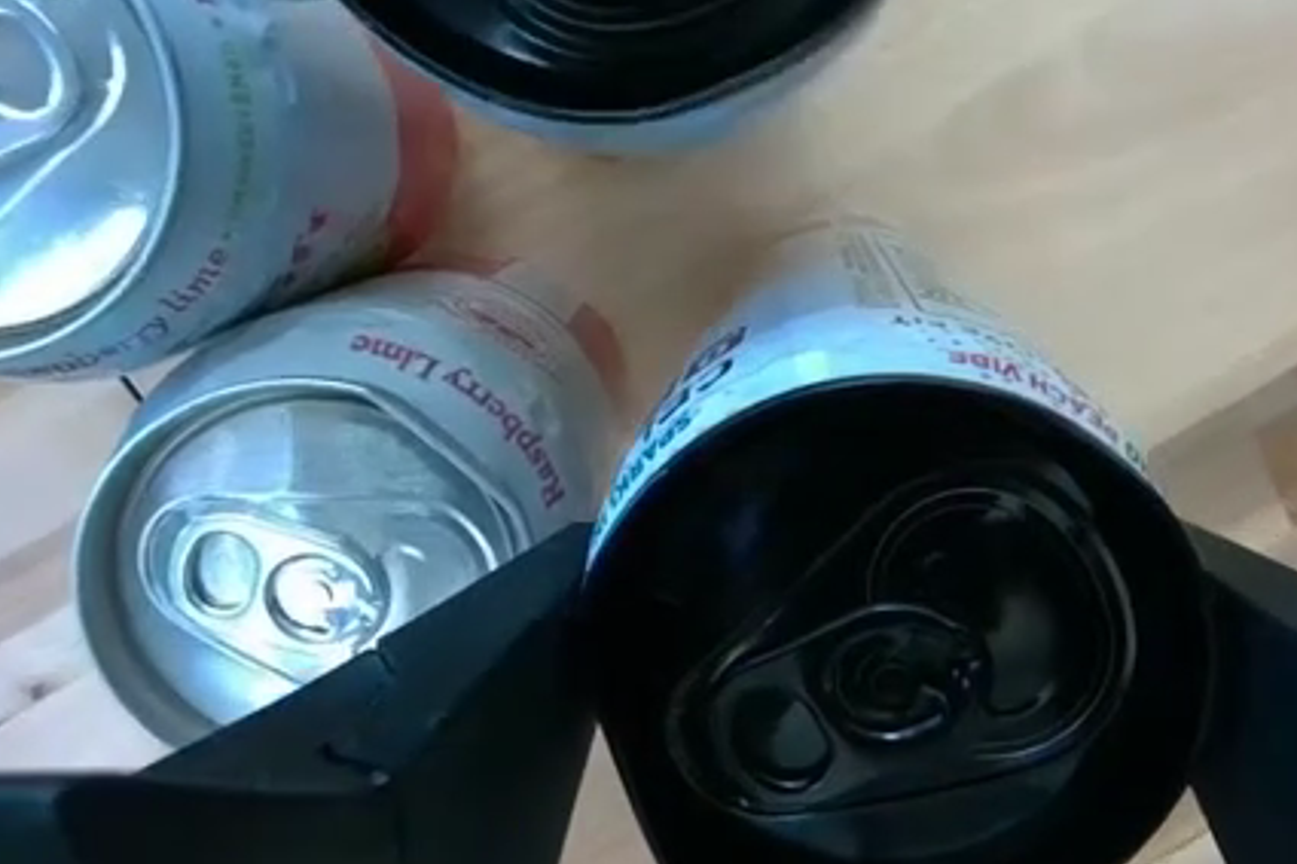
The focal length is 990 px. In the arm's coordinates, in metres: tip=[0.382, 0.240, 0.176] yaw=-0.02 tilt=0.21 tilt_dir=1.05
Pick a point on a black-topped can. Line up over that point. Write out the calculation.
Black-topped can: pixel (880, 648)
Going straight down, the gripper lands at: (880, 569)
Gap right in the image: about -0.005 m
Gap up in the image: about 0.002 m
Image right, in the arm's axes = (cos(yaw), sin(yaw)) = (cos(-0.02), sin(-0.02)) = (1.000, -0.020)
Image up, in the arm's axes = (-sin(yaw), cos(yaw)) = (0.020, 1.000)
Move = gap right * image right + gap up * image up = -0.005 * (1.000, -0.020) + 0.002 * (0.020, 1.000) = (-0.005, 0.002) m
New position = tip + move = (0.382, 0.240) + (-0.005, 0.002) = (0.377, 0.242) m
Length of the move = sqrt((-0.005)^2 + 0.002^2) = 0.005 m
Lined up before moving (within 0.02 m)? 0.005 < 0.02, so yes
